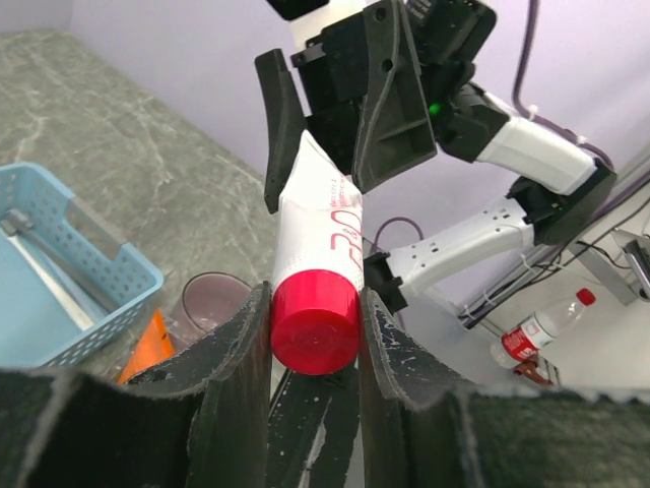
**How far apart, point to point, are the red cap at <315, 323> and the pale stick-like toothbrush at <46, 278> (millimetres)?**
~482 mm

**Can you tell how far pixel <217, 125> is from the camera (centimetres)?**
~89.8 cm

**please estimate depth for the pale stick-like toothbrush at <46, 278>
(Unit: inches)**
~19.4 in

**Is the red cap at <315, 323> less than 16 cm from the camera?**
yes

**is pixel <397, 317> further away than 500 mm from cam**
yes

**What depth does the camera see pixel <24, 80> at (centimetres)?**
~70.9 cm

